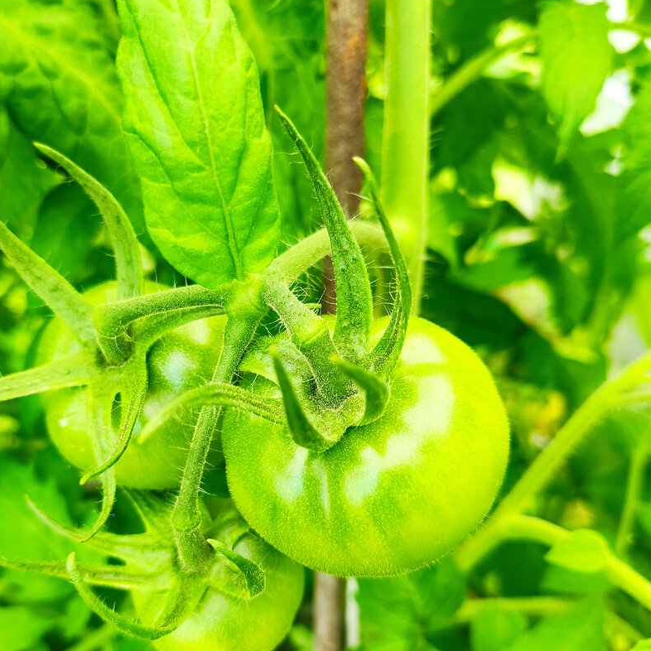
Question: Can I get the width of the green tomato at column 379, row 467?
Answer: 5.2 centimetres

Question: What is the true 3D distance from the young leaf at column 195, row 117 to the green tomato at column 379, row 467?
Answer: 7.0 centimetres

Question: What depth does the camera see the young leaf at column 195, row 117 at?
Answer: 17.7 centimetres

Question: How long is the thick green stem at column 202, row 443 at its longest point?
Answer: 5.1 centimetres

